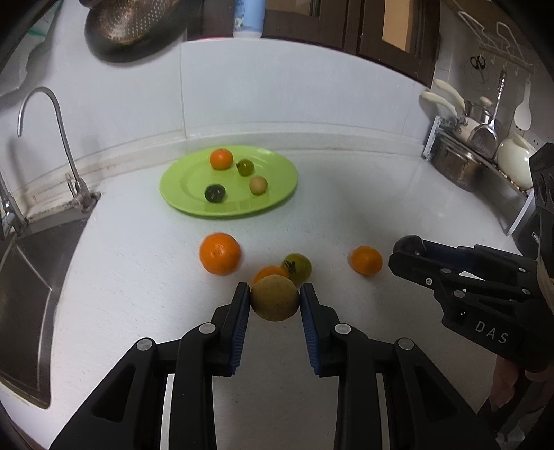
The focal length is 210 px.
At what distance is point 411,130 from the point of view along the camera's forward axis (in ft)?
1.659

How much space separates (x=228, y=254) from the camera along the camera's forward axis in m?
0.190

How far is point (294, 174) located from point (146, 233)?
0.235 meters

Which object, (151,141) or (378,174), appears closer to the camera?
(151,141)

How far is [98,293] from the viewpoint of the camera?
0.557ft

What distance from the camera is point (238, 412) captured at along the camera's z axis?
0.116m

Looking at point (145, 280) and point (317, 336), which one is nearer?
point (317, 336)

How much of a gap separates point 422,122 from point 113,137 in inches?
33.21

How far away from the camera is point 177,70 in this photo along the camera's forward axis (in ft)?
0.890

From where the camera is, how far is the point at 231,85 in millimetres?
328

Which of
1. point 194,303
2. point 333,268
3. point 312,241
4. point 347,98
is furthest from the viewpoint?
point 347,98

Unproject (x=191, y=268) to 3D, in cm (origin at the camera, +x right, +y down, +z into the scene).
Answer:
(-8.7, 3.6, 21.0)

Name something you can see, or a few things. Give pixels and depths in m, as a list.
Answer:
- white desk (363, 207): 0.312 m
- yellowish-tan round fruit (275, 297): 0.106 m
- green plate (280, 194): 0.288 m
- green fruit (297, 266): 0.194 m
- small orange (366, 259): 0.204 m

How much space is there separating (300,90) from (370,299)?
0.411m

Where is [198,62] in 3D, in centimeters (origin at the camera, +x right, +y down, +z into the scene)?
(-13.8, -31.5, 27.3)

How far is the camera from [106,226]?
243 millimetres

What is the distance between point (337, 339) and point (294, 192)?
0.274 meters

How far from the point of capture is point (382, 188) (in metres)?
0.365
